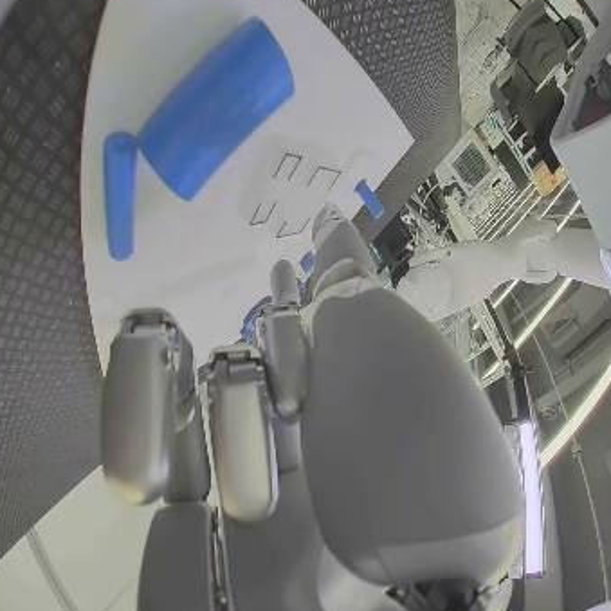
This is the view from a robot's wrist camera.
**Question:** How far does the camera sit from the spot at pixel <244, 237>?
**Answer:** Roughly 206 millimeters.

**Question:** What depth would a depth sensor at the camera report for the spot at pixel <150, 204>?
**Answer:** Approximately 116 millimeters.

**Question:** What depth would a depth sensor at the camera report for the spot at pixel <354, 82>?
**Answer:** It's about 150 millimeters away.

**Question:** Along the viewing direction, how far away is the spot at pixel <464, 303>?
**Answer:** I'd estimate 386 millimeters.

**Question:** The spot at pixel <310, 199> — depth?
**Answer:** That's 234 millimeters.

**Question:** does the spot at pixel <262, 163> sit further than 71 millimeters away from the lens
**Answer:** yes

**Question:** What's the distance to the spot at pixel <373, 179> from the camera position?
**Answer:** Close to 326 millimeters.

